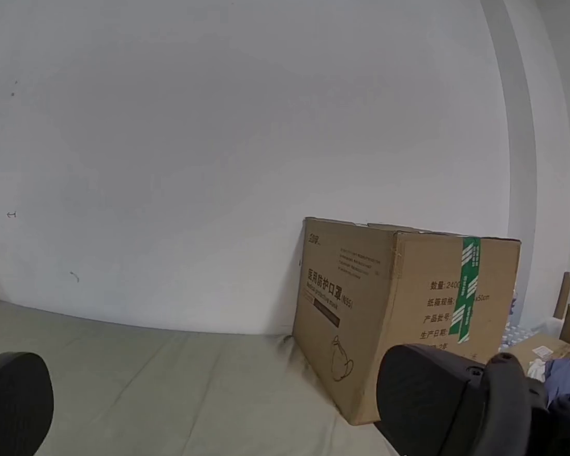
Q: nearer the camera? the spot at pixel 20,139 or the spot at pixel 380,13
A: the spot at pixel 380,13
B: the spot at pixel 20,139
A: B
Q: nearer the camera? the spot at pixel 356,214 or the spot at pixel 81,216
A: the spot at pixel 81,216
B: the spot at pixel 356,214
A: A
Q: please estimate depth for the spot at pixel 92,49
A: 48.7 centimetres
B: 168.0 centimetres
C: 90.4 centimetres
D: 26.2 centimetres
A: C
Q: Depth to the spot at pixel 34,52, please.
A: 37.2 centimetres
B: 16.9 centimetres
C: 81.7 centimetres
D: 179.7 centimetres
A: C
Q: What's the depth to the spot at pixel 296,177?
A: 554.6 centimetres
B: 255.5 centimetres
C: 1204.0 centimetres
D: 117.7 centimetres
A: D
